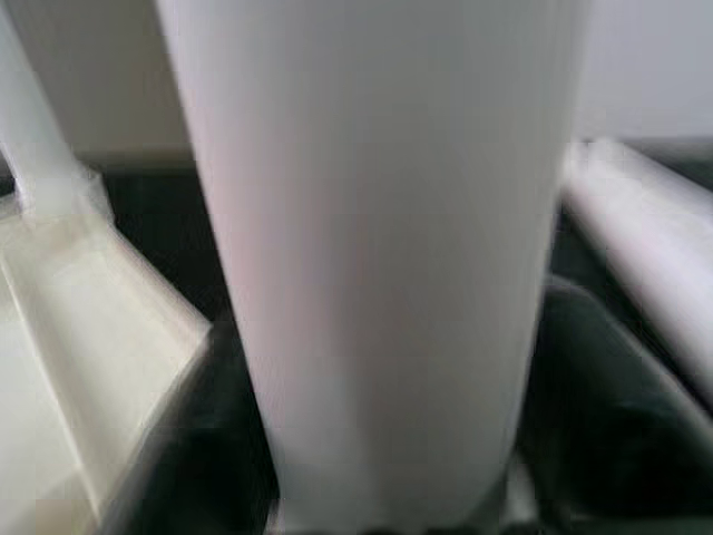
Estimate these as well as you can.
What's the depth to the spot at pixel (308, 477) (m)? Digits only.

0.060

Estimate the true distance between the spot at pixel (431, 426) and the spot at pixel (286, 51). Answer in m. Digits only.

0.046

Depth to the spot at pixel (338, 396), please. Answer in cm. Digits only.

5.3

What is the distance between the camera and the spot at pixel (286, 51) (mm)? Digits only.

48

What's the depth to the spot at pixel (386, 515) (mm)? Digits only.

60

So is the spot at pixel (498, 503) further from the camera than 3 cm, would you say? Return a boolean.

True

